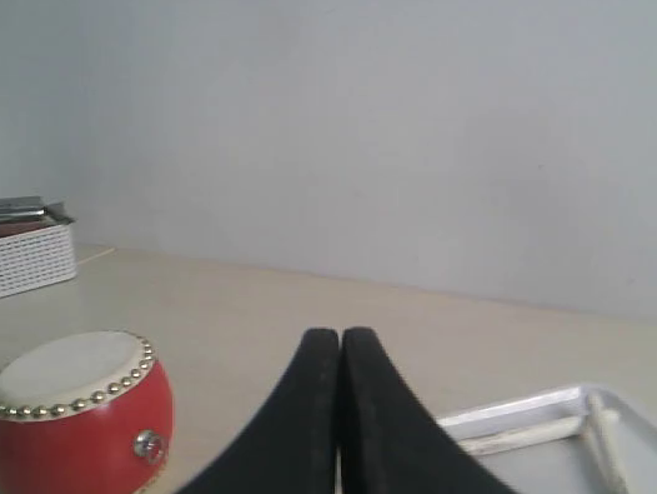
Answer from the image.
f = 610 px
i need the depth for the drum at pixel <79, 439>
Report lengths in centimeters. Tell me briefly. Looks like 44.7 cm.
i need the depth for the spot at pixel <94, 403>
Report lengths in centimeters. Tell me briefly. Looks like 45.0 cm.
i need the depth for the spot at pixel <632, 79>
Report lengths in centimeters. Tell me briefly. Looks like 58.6 cm.
